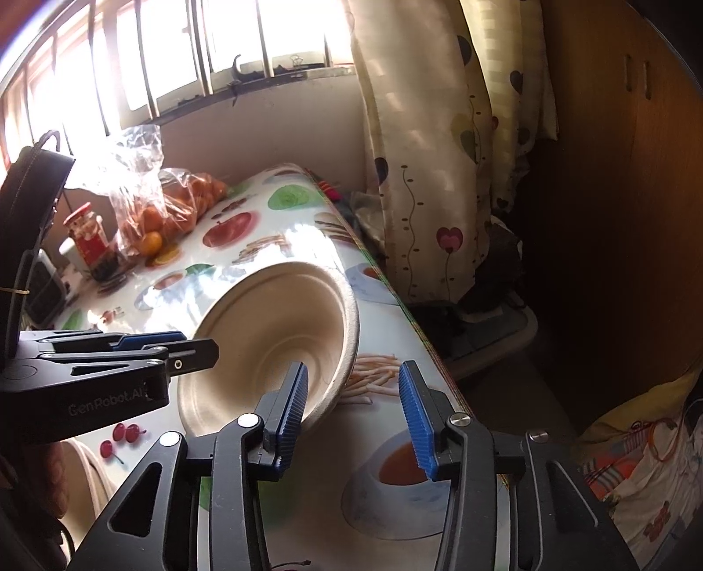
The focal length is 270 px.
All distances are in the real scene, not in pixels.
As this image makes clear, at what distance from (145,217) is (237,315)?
1.010ft

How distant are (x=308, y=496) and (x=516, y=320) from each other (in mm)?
624

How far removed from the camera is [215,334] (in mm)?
179

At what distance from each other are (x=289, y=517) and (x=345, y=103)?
68.7cm

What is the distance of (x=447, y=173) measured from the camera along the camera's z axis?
0.339m

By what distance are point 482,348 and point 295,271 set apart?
499 mm

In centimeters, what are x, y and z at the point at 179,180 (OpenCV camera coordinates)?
(-29.3, -20.4, 36.6)

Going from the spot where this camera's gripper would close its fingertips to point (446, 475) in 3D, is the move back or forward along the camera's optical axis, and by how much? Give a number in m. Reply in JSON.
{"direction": "back", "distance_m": 0.064}

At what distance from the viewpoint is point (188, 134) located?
43.4 cm

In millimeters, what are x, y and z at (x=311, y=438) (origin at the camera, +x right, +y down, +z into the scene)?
(-24, 85, 150)

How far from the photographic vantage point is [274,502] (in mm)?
123

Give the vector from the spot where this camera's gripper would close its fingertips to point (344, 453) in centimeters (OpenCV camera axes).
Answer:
(-0.5, 5.3, 1.1)

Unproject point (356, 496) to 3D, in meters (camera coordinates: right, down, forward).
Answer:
(0.003, 0.109, 0.121)

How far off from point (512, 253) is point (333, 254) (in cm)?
43.8

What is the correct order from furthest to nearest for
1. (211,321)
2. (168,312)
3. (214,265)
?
(214,265) > (168,312) > (211,321)

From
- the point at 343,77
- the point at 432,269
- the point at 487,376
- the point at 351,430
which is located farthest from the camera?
the point at 487,376

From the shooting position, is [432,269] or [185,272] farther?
[432,269]

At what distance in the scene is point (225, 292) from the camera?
0.183 metres

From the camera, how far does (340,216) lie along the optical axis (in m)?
0.352

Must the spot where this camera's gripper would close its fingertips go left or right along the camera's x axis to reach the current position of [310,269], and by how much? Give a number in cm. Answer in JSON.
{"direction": "left", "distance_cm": 2.6}

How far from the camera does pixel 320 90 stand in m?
0.469

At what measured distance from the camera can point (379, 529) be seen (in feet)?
0.344

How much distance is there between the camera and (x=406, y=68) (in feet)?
0.883

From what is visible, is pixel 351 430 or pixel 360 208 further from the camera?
pixel 360 208

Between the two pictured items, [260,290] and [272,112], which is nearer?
[260,290]

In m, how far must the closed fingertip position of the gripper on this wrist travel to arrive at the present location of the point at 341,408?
0.045

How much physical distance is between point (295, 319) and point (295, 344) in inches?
0.72
